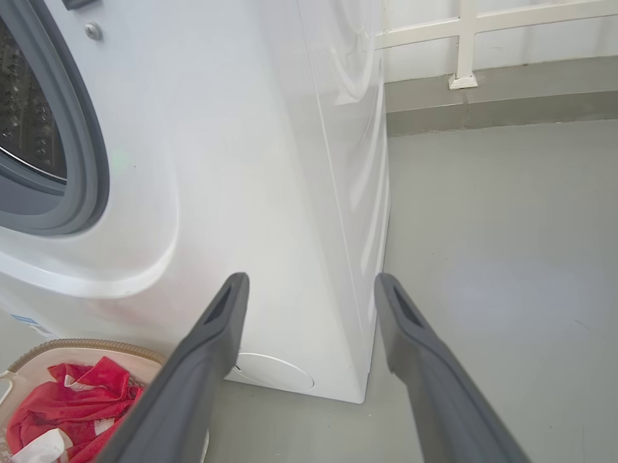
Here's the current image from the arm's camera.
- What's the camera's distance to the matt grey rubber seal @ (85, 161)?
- About 0.213 m.
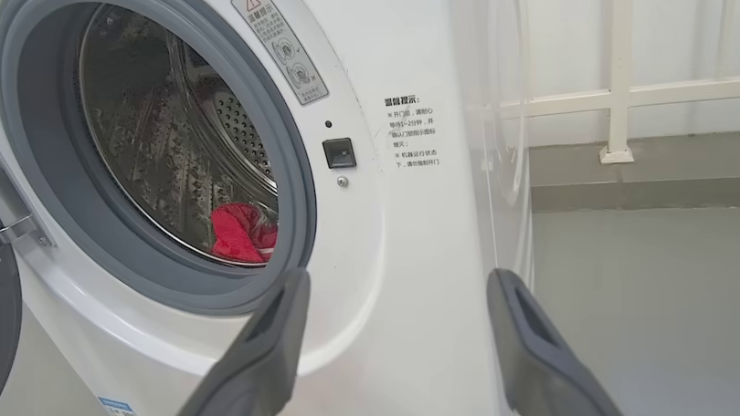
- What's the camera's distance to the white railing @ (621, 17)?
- About 0.857 m.
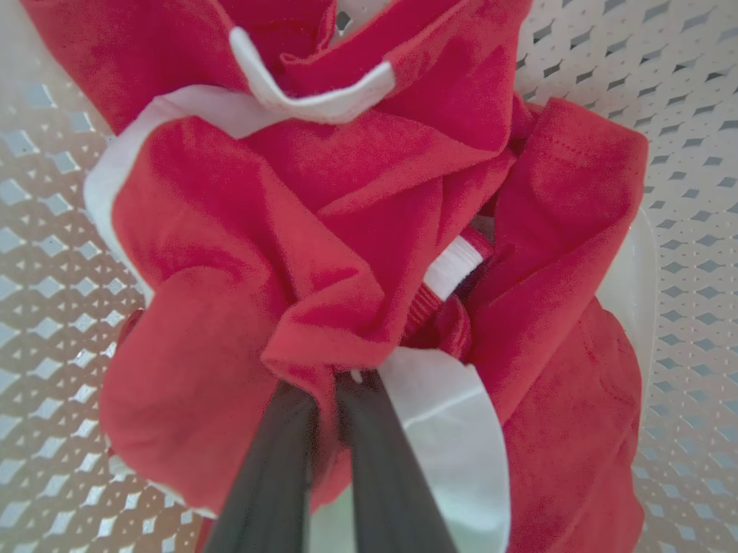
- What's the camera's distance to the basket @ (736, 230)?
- About 0.148 m.
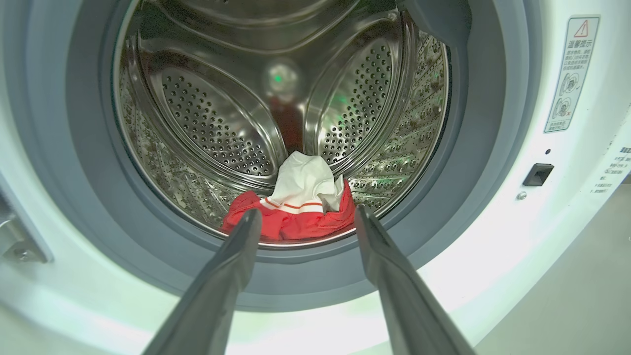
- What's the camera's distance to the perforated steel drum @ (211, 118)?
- About 0.464 m.
